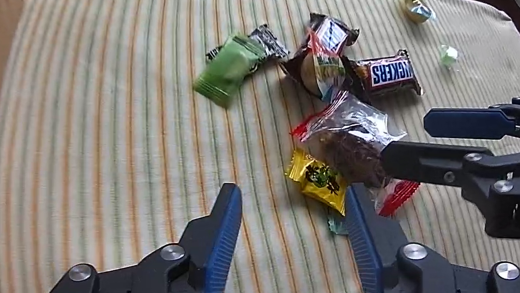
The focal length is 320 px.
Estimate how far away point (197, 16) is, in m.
0.21
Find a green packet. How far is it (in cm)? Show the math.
Location: (240, 54)
Edges: (207, 98), (253, 39)
Apparent size = sqrt((253 - 207)^2 + (98 - 39)^2) = 75 px
Actual size: about 4.7 cm
Distance from the camera = focal length * actual size / apparent size = 320 * 4.7 / 75 = 20.1 cm
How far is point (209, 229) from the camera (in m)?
0.09
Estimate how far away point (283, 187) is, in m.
0.17
